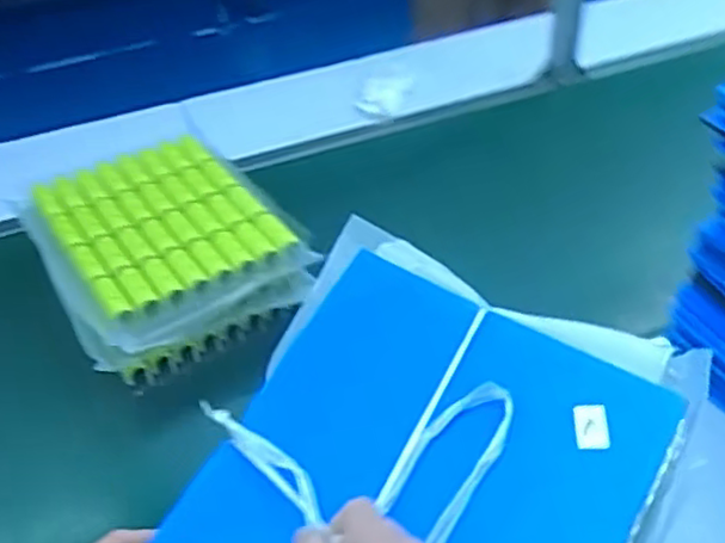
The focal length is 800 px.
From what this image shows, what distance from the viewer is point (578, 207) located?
67.35 inches

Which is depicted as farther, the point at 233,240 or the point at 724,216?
the point at 233,240

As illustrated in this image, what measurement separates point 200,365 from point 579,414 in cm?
59.5

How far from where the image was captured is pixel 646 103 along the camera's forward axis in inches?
64.24

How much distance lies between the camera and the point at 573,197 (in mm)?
1693

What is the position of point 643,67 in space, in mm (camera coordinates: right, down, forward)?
(587, -427, 1690)

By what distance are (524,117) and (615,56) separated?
27.6 centimetres

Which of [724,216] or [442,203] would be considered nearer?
[724,216]

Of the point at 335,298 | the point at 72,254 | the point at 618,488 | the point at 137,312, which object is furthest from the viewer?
the point at 72,254

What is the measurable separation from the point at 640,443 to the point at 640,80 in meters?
1.287

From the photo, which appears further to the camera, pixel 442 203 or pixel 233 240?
pixel 442 203

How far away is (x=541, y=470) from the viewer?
561mm

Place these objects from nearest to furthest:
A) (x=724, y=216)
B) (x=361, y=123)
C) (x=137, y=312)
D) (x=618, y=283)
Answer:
(x=724, y=216), (x=137, y=312), (x=361, y=123), (x=618, y=283)

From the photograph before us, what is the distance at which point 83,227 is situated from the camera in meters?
1.078

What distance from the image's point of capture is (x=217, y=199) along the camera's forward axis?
3.652 feet

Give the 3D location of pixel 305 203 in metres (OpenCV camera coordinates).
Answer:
(-0.108, -0.128, 1.505)

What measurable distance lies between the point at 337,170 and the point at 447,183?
0.235m

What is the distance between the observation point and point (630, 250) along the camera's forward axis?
1.782 meters

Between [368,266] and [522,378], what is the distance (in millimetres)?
158

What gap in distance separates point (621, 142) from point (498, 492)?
1.232 m

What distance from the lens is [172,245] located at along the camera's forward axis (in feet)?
3.404

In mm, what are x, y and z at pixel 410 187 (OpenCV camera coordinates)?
(91, -160, 1540)

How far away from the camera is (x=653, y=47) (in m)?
1.707
